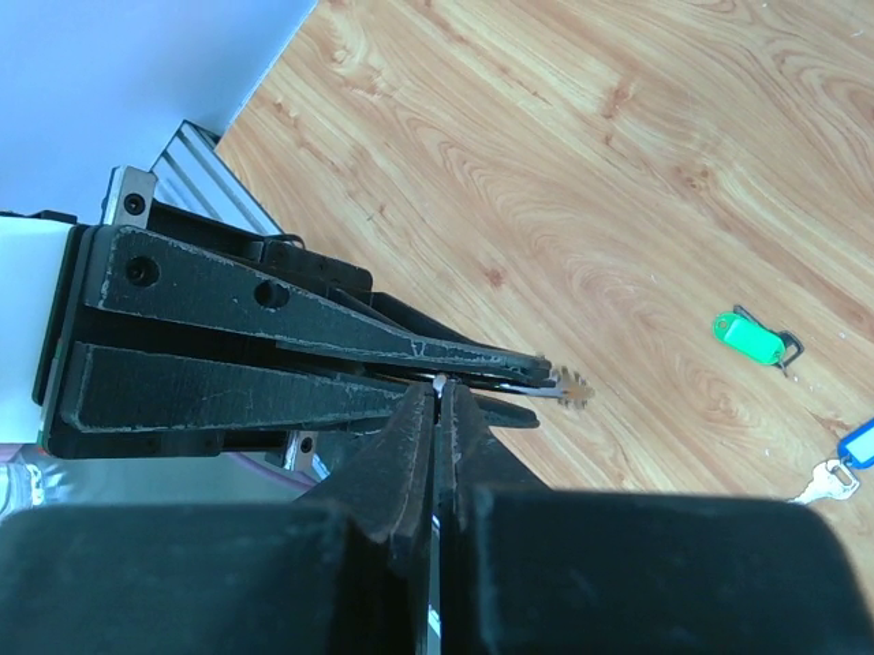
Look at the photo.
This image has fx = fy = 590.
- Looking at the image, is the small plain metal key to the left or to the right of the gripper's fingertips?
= right
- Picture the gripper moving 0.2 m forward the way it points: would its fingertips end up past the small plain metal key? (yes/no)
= Yes
